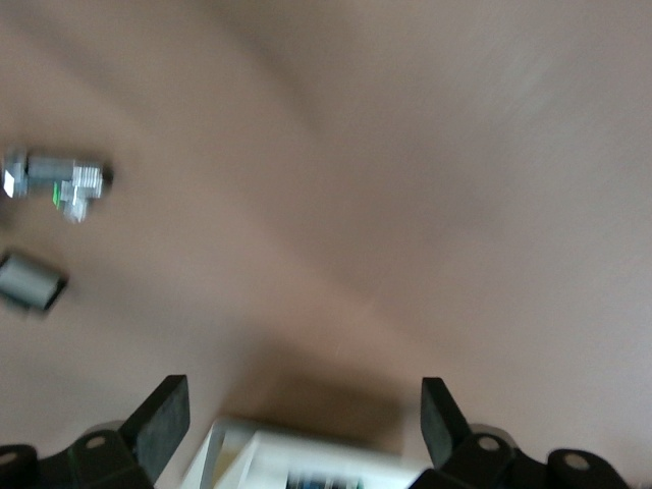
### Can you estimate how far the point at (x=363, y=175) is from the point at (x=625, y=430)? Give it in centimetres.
Roughly 48.4 centimetres.

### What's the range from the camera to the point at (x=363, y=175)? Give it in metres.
The depth is 0.249 metres.

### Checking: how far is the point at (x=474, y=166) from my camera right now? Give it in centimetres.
Depth: 24.0 centimetres.

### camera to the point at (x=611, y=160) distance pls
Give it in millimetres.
Approximately 232 millimetres.

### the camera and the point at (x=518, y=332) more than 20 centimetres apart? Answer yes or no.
Yes

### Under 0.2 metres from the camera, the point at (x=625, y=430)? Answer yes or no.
No

